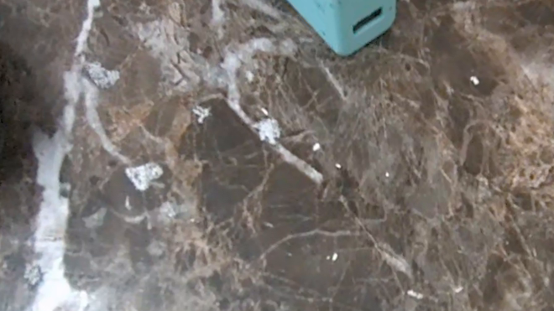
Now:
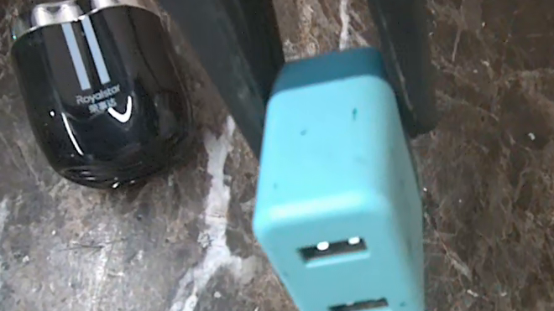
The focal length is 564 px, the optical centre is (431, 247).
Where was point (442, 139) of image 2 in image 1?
[356, 99]
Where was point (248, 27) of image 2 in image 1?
moved
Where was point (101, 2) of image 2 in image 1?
out of view
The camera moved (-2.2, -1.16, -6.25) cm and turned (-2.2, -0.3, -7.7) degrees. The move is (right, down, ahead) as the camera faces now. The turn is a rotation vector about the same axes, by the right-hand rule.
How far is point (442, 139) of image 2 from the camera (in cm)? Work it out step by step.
In image 1: (356, 99)
Lens distortion: small, but non-square pixels can throw off triangulation
Depth by eye: about 24.8 cm
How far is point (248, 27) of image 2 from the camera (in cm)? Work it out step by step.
In image 1: it moved, so can't triangulate
Depth by eye: about 11.2 cm
